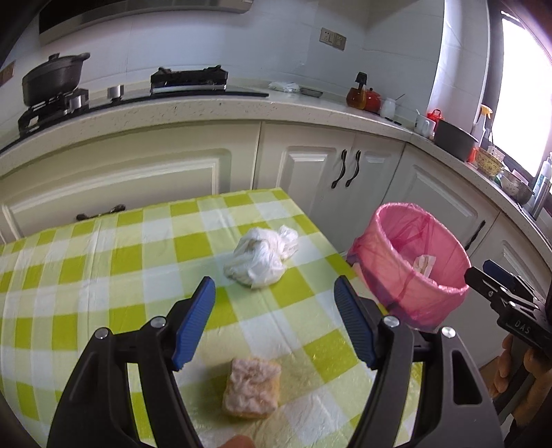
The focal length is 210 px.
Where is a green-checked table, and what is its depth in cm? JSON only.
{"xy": [104, 262], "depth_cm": 25.4}
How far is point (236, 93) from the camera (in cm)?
37.8
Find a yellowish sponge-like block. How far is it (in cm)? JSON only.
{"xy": [251, 392], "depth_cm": 15.1}
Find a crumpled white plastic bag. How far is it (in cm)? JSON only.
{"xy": [260, 257], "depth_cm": 24.7}
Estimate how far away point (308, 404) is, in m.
0.168
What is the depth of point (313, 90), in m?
0.883
